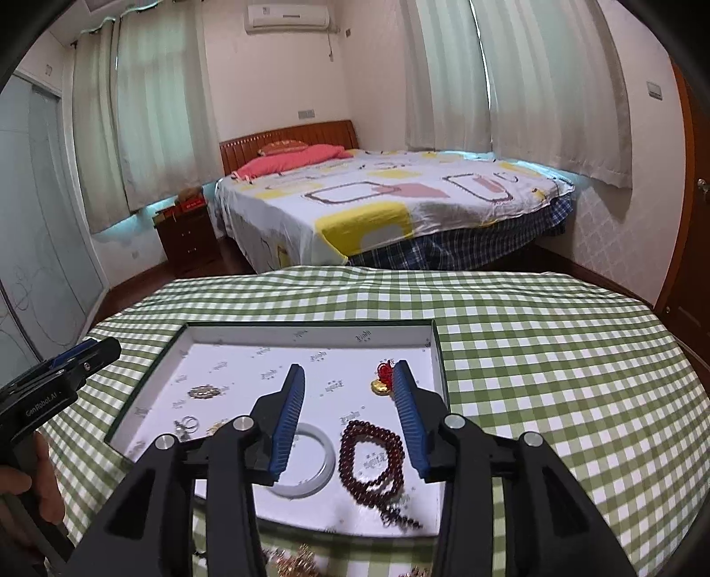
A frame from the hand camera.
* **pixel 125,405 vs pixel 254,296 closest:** pixel 125,405
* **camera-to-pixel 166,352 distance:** 29.8 centimetres
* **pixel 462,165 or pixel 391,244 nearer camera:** pixel 391,244
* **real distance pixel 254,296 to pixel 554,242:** 163.5 centimetres
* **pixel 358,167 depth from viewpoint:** 126.8 centimetres
